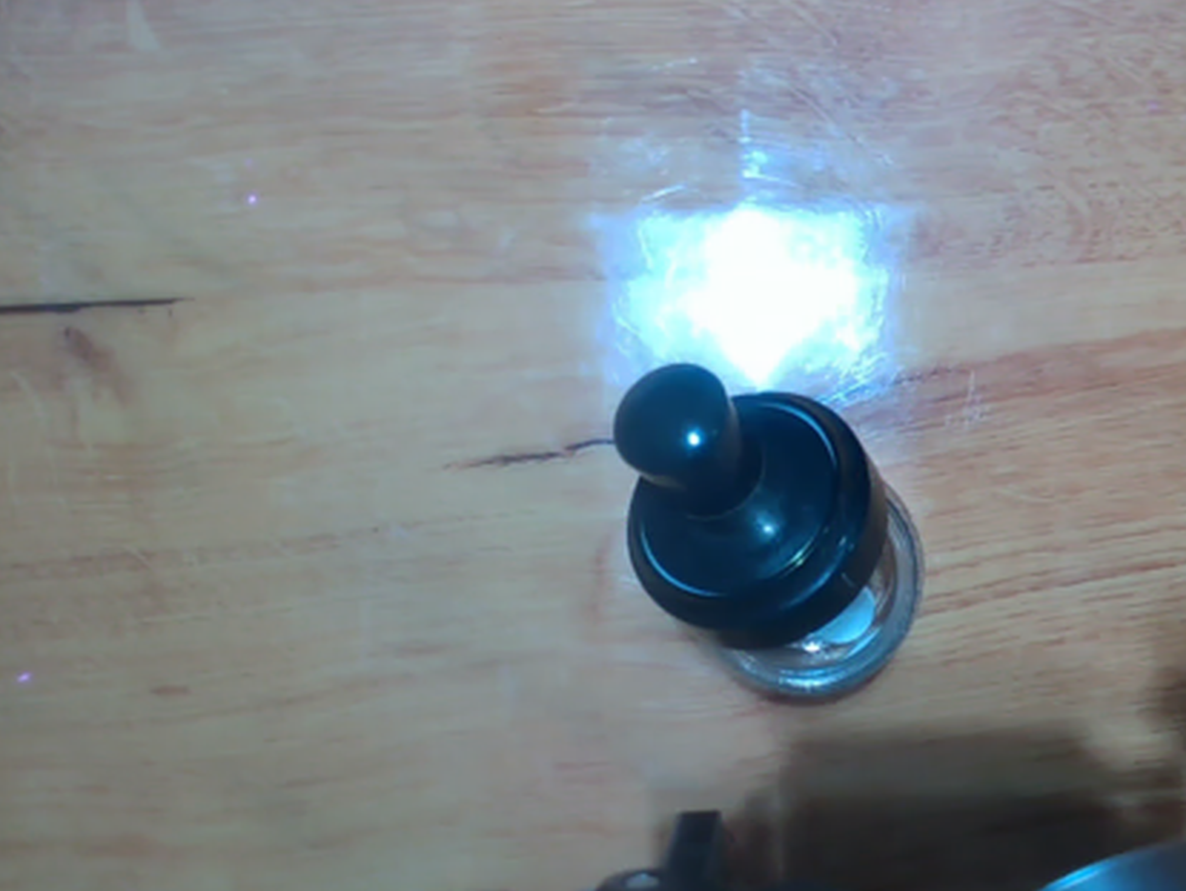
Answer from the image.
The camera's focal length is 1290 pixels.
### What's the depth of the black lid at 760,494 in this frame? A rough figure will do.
30 cm.

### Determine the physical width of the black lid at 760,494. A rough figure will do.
6 cm.

